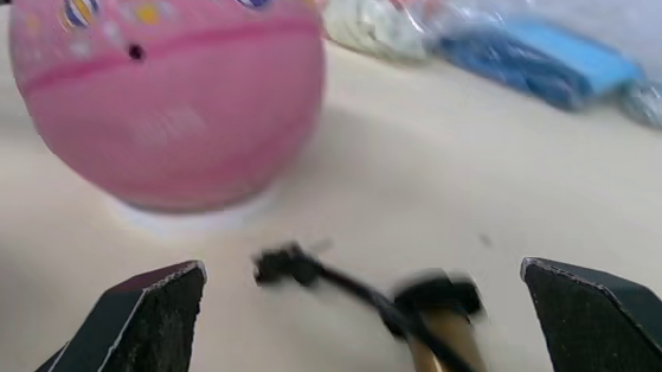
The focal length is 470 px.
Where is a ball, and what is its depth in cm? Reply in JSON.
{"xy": [169, 79], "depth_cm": 21.1}
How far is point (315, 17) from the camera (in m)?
0.259
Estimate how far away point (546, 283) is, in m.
0.095
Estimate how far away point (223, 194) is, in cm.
26.6
